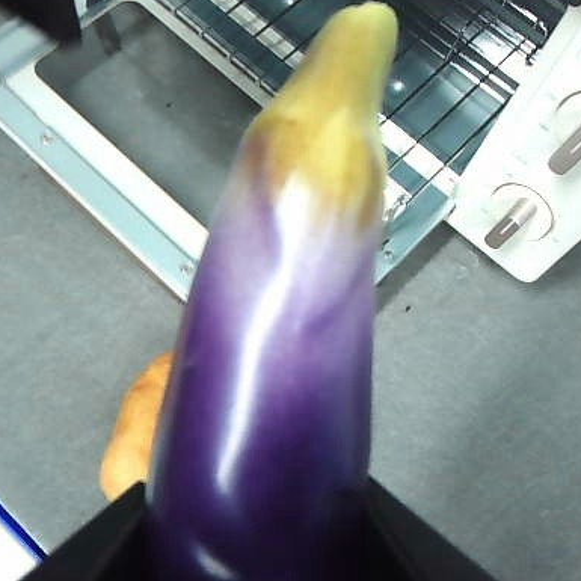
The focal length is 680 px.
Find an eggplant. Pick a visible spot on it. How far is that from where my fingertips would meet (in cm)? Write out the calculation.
Where the fingertips would meet: at (254, 502), depth ~ 12.3 cm
Eggplant: at (258, 476), depth ~ 8.8 cm
Ahead = object depth - fingertip depth = 8.8 - 12.3 = -3.5 cm
Right of the fingertips ~ 0.0 cm
Down from the fingertips ~ -1.2 cm
Total distance = sqrt(ahead**2 + right**2 + down**2) = sqrt((-3.5)**2 + 0.0**2 + (-1.2)**2) = 3.7 cm
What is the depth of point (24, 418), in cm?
39.5
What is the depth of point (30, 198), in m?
0.444
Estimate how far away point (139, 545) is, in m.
0.104
